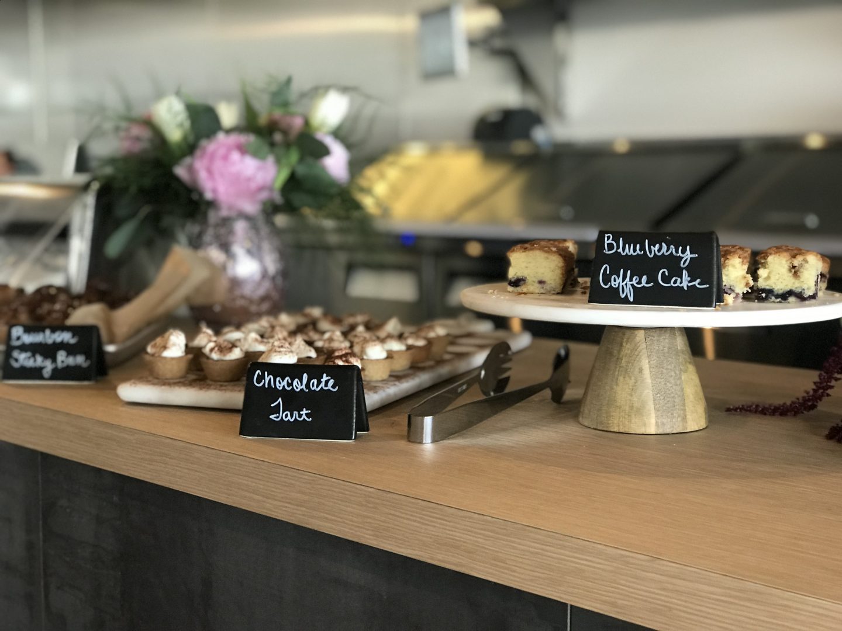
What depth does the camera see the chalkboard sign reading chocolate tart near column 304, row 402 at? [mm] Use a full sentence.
The range from the camera to the chalkboard sign reading chocolate tart near column 304, row 402 is 1128 millimeters.
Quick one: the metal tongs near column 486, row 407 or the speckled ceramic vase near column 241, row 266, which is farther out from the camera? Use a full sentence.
Of the two, the speckled ceramic vase near column 241, row 266 and the metal tongs near column 486, row 407, the farther is the speckled ceramic vase.
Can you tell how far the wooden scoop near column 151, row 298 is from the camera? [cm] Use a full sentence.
The wooden scoop near column 151, row 298 has a depth from the camera of 147.1 centimeters.
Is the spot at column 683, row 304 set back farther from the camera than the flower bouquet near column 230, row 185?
Nope.
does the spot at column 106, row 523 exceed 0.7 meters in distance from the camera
Yep.
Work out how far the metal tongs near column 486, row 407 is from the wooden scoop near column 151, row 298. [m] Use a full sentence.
The straight-line distance between the metal tongs near column 486, row 407 and the wooden scoop near column 151, row 298 is 0.467 meters.
